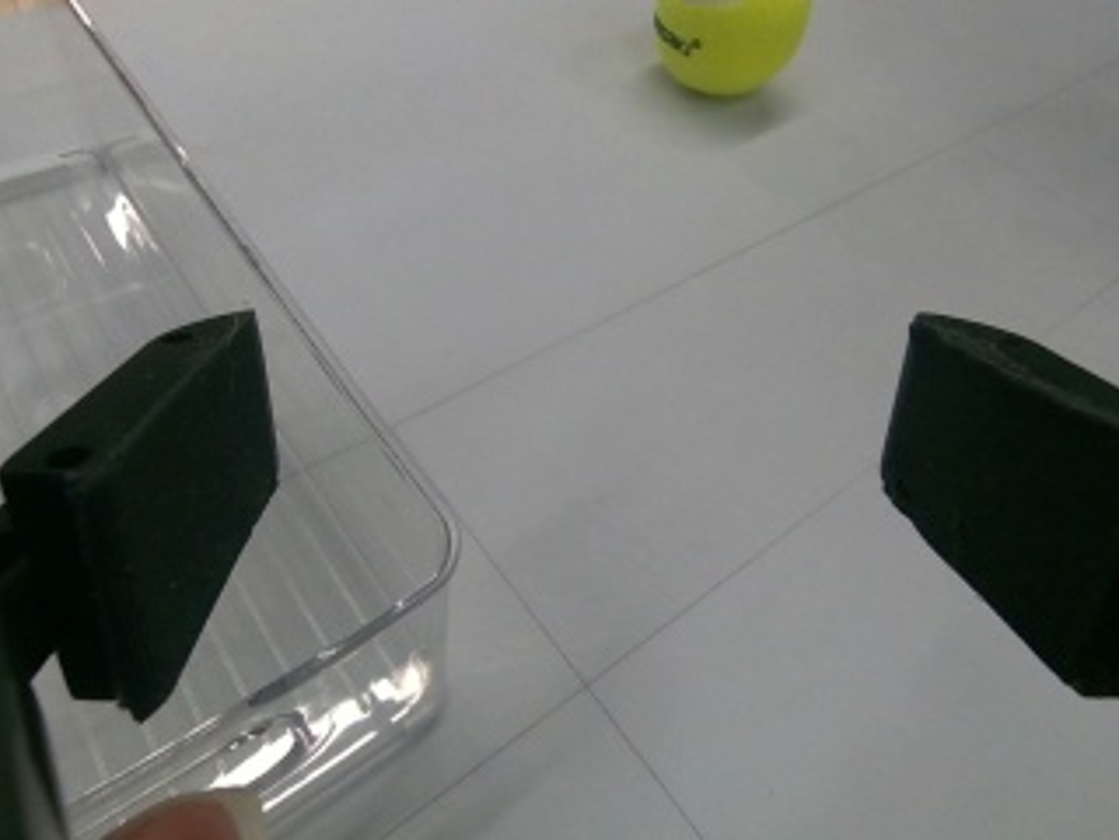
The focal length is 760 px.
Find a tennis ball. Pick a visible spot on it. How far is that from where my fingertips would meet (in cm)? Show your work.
Where the fingertips would meet: pixel (565, 387), depth ≈ 10.8 cm
Tennis ball: pixel (725, 40), depth ≈ 31.2 cm
Forward = object depth − fingertip depth = 31.2 − 10.8 = 20.4 cm
Right of the fingertips ≈ 7.5 cm
Down from the fingertips ≈ -15.2 cm
Total distance = √(forward² + right² + down²) = √(20.4² + 7.5² + (-15.2)²) = 26.5 cm
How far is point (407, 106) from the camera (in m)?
0.33
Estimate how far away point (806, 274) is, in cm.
28.4
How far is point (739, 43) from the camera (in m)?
0.31
